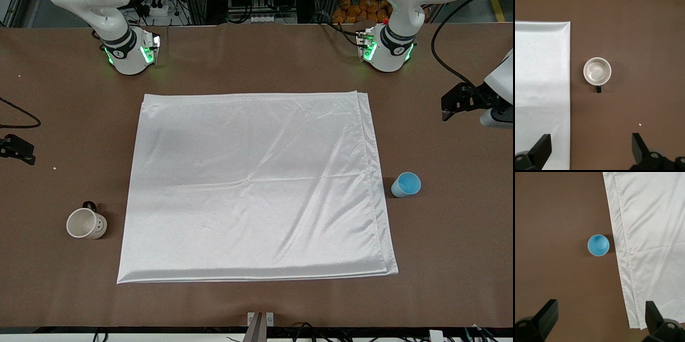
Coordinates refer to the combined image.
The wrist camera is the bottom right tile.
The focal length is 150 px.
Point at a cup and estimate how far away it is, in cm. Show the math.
Location: (599, 245)
Endpoints: (587, 245), (609, 245)
Span in the image = 609 - 587 = 22 px
Actual span ≈ 8.6 cm
Depth = focal length · actual span / span in the image = 150 · 8.6 / 22 = 58.6 cm
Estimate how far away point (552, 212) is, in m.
0.59
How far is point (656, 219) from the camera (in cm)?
58.0
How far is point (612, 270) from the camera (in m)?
0.62
